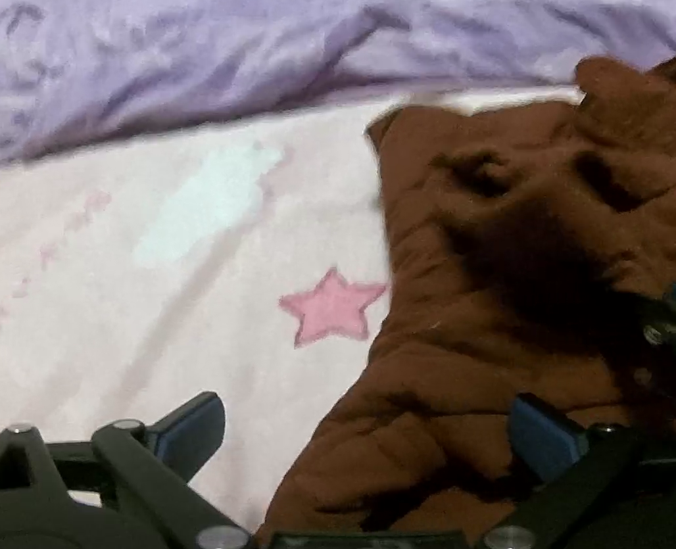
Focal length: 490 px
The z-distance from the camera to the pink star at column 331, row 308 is 241 mm.
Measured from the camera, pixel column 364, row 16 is 413 mm away.
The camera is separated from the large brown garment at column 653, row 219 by 166 mm.
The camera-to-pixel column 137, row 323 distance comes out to 253 mm.
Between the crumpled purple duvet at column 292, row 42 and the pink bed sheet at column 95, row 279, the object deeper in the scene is the crumpled purple duvet.
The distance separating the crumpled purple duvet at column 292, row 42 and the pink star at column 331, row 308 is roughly 293 mm.
